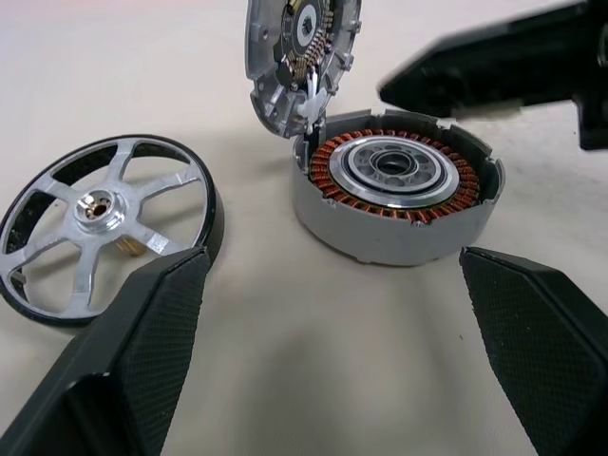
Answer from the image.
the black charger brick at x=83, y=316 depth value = black charger brick not found
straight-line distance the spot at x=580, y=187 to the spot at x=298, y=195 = 15.3 centimetres
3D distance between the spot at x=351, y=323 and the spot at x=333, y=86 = 11.9 centimetres
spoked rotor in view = yes
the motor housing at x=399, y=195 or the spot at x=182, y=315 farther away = the motor housing at x=399, y=195
